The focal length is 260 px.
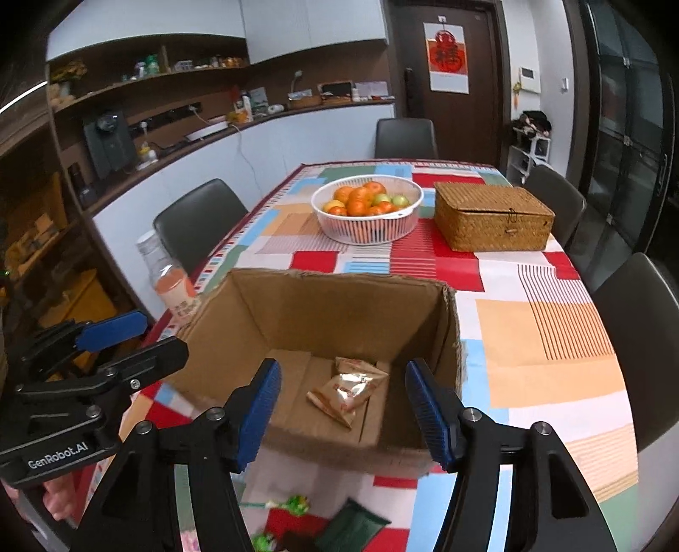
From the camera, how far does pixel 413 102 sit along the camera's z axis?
1.742 m

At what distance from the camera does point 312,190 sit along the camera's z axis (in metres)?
0.824

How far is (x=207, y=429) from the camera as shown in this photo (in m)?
0.066

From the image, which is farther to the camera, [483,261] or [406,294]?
[483,261]

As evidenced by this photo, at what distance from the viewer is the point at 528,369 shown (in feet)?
0.932

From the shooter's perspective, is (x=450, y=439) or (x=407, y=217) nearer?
(x=450, y=439)

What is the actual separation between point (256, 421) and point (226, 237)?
2.216 ft

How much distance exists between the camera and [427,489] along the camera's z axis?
20.7cm

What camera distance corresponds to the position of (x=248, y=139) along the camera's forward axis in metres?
1.389

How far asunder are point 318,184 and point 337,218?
455 mm

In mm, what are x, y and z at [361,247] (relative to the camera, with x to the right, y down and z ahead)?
(38, -92, 533)

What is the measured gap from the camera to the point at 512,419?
0.794 ft

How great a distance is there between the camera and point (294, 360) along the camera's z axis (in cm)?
34.1

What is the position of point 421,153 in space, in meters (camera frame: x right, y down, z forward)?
(0.473, -0.849, 1.385)

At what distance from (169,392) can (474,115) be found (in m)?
2.577

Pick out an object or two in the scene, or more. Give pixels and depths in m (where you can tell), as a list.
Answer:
- open cardboard box [340, 314]: 0.273 m
- dark green packet [354, 527]
- golden biscuit pack [348, 390]: 0.276 m

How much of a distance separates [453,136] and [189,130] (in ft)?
6.952

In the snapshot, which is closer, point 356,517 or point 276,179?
point 356,517
